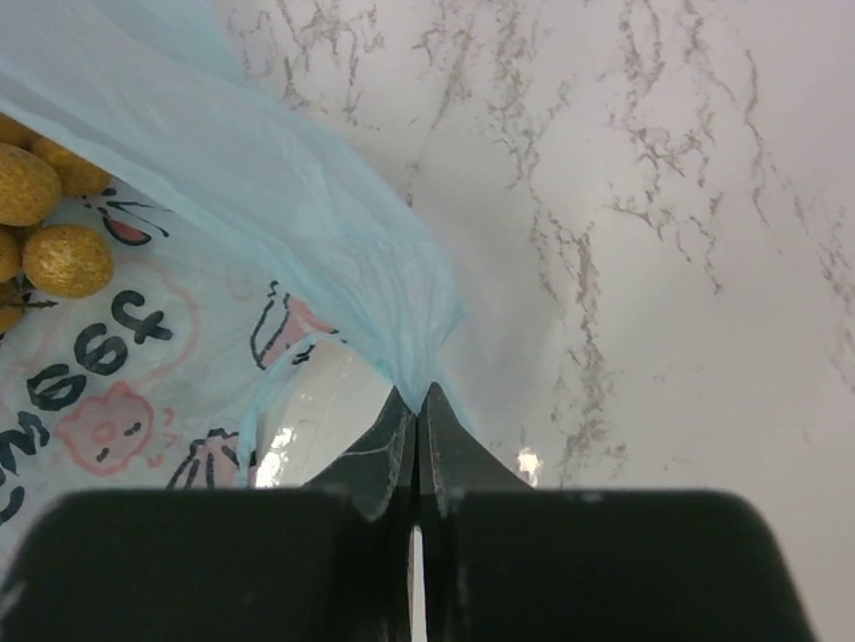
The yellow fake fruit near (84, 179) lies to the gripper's left.
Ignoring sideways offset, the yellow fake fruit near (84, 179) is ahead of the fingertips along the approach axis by 9.0 cm.
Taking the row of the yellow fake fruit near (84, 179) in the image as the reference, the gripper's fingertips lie below it.
